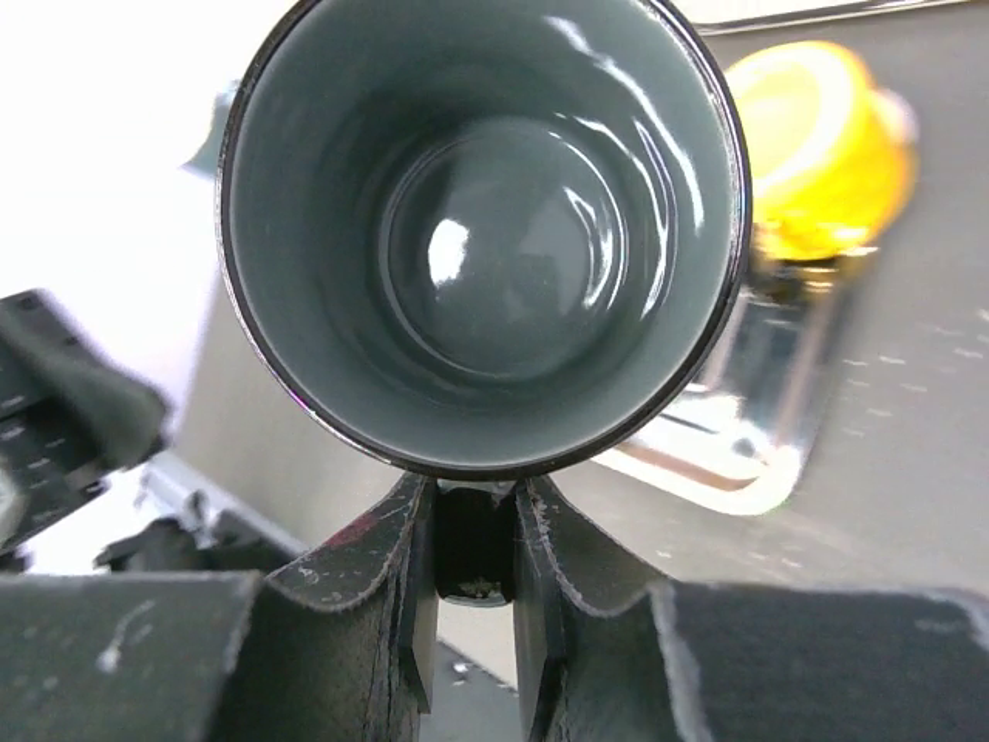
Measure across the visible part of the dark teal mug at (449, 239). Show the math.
True span ≈ 9.0 cm
Endpoints: (221, 239), (748, 239)
Apparent span = 748 - 221 = 527 px
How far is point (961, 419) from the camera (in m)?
0.306
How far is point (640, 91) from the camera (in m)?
0.112
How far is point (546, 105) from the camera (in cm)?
12.8
